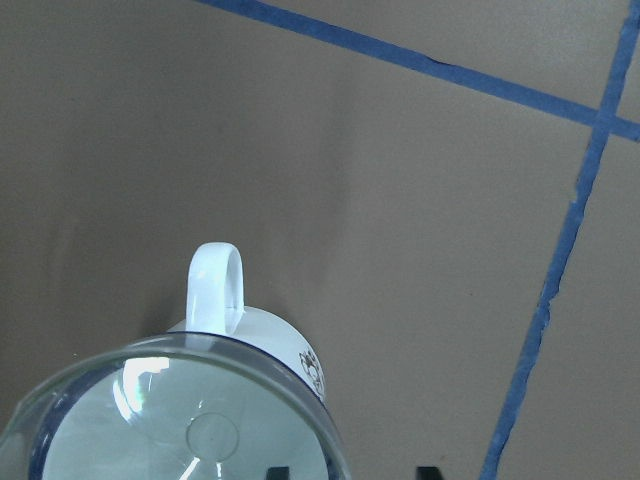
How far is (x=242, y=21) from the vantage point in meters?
0.25

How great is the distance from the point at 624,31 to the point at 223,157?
0.23 meters

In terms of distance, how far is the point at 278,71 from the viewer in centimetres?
24.8

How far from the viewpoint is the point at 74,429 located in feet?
0.54

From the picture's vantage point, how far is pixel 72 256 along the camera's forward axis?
250 mm

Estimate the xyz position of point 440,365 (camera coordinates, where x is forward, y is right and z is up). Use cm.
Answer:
(25.6, 6.6, -6.7)

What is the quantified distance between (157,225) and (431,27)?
181 mm

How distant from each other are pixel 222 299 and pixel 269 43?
0.14 metres

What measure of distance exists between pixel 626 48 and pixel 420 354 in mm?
200

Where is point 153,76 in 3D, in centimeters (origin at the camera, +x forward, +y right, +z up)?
(24.7, -8.9, 8.8)

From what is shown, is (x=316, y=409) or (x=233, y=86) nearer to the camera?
(x=316, y=409)

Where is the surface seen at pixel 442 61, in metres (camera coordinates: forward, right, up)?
(0.249, 0.065, 0.097)

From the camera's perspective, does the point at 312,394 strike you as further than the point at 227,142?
No

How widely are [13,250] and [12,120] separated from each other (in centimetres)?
6.9

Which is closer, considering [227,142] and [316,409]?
[316,409]

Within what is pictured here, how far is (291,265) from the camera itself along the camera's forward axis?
0.826ft

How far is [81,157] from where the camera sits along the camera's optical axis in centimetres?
24.8

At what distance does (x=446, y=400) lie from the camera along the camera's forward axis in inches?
10.09

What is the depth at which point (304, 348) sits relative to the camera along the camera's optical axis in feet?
0.77

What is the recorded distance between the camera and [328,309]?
253 mm

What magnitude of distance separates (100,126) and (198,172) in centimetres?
5.7
